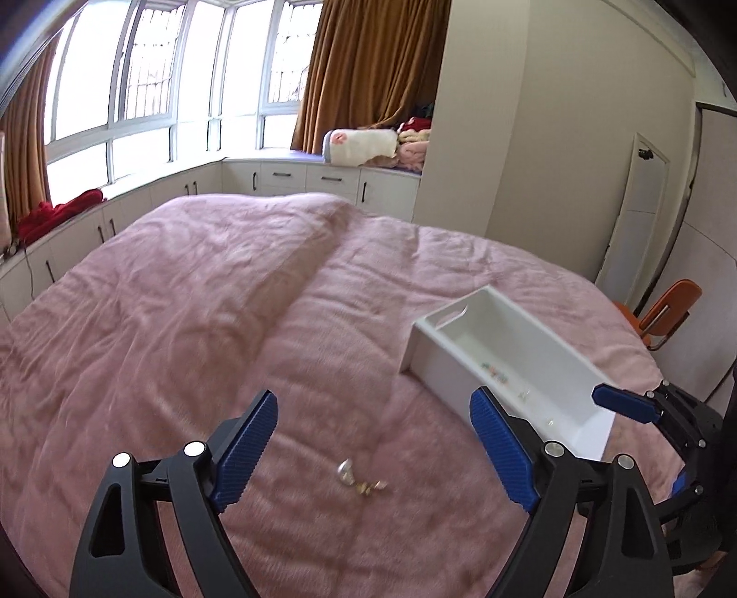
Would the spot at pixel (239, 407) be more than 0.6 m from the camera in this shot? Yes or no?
No
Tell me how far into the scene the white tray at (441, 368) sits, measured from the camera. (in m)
0.345
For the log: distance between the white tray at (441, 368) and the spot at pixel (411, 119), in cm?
178.5
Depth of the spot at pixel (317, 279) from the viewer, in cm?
52.7
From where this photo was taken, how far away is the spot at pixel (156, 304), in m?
0.420
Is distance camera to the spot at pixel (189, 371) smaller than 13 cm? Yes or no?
No
